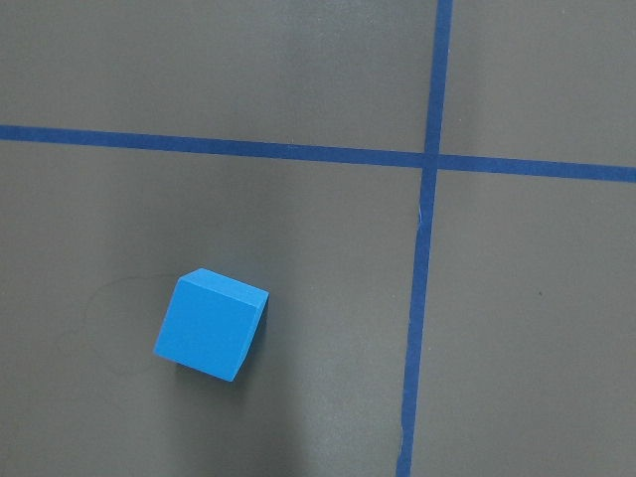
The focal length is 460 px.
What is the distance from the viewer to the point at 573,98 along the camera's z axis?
0.31 meters

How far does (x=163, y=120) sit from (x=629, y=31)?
320mm

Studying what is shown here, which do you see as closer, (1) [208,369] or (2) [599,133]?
(1) [208,369]

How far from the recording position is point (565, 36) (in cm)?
30.6

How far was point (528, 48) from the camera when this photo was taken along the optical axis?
30.7 centimetres

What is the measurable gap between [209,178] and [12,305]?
168 millimetres

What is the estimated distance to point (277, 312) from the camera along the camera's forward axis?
32.2 cm

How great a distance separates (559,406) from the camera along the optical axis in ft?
1.06

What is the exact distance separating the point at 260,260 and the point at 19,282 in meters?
0.17

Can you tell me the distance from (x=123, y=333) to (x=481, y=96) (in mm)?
298

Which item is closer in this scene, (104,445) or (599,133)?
(599,133)

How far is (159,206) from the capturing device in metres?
0.32

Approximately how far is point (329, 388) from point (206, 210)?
15.2 cm

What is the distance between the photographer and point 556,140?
1.019 feet

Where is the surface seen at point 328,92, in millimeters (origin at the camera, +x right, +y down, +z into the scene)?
(7, -98, 312)

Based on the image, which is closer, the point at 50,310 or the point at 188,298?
the point at 188,298

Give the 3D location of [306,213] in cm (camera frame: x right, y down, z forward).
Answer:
(-0.8, -1.6, 31.7)

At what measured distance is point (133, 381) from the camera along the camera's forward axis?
327 millimetres

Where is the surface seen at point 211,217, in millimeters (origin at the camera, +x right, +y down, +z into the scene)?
(-74, -14, 319)

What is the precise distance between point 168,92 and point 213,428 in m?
0.24

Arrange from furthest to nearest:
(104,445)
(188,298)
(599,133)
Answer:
(104,445), (599,133), (188,298)

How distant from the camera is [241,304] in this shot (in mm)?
270

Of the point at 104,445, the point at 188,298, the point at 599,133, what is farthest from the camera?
the point at 104,445
